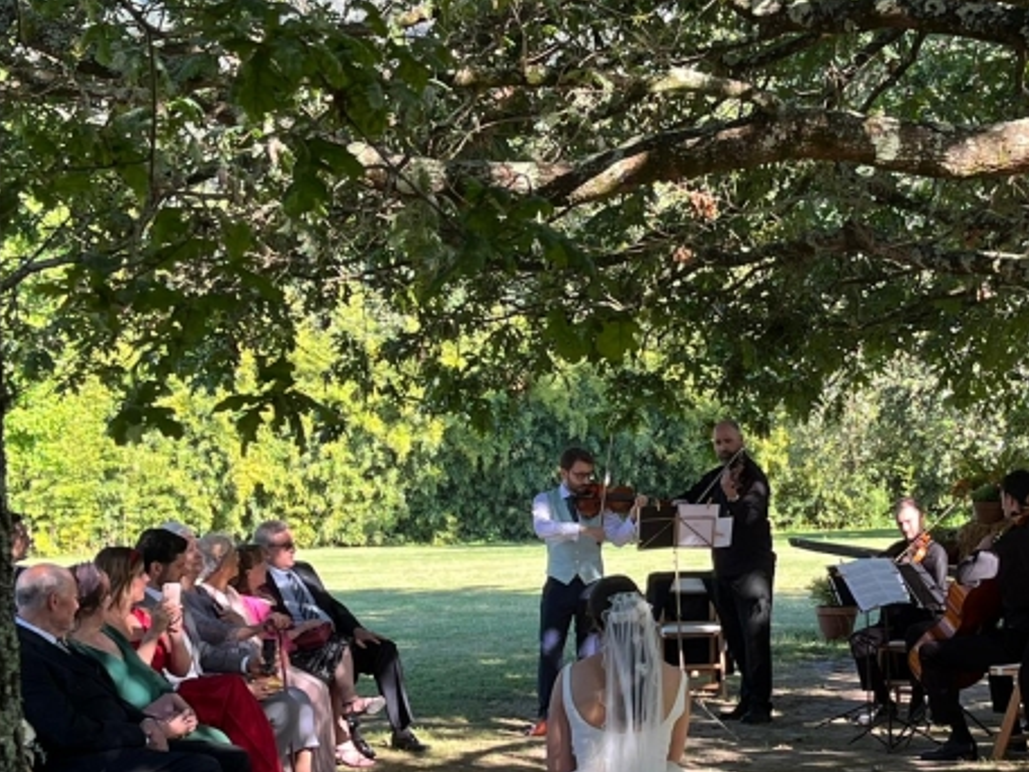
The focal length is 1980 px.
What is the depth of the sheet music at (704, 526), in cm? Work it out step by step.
Edge pixels: (675, 525), (733, 525)
Real size ≈ 38.7 cm
Size in pixels = 733 - 675 = 58 px
Distance = focal length · real size / size in pixels = 1980 · 38.7 / 58 = 1321.1 cm
